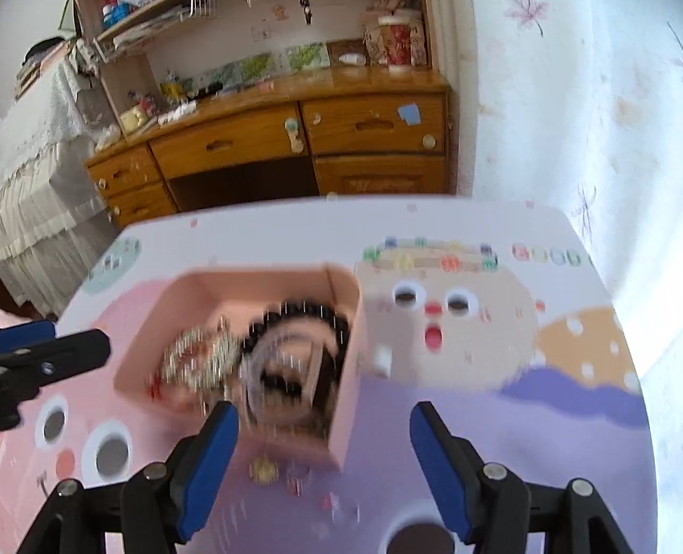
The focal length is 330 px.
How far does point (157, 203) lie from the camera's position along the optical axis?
97.9cm

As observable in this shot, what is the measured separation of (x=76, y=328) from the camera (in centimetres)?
31.5

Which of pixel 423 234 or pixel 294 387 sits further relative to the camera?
pixel 423 234

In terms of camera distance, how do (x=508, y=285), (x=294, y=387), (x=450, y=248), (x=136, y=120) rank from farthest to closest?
(x=136, y=120) > (x=450, y=248) > (x=508, y=285) > (x=294, y=387)

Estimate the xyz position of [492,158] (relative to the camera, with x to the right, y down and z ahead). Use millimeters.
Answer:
(210, -171, 399)

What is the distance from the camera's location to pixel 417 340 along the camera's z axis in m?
0.241

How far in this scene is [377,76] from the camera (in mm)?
747

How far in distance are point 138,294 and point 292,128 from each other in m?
0.587

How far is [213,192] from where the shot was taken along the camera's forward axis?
44.94 inches

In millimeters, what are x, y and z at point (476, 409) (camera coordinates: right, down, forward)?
(93, 86, 193)

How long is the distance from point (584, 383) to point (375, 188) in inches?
28.95

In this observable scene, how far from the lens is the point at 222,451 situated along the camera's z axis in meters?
0.087

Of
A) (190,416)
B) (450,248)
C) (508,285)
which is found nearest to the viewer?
(190,416)

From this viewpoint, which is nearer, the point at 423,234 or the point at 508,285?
the point at 508,285

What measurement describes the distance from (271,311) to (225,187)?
108.6 centimetres

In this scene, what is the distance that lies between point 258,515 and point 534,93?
0.507 m

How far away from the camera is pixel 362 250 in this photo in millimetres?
326

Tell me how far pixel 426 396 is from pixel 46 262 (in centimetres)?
175.1

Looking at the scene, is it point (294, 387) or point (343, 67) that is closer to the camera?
point (294, 387)

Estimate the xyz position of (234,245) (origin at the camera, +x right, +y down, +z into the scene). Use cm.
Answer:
(-12.5, -3.9, 36.9)

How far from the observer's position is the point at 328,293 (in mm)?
260

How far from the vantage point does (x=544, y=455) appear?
0.522 ft

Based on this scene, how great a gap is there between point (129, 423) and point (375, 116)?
29.58 inches
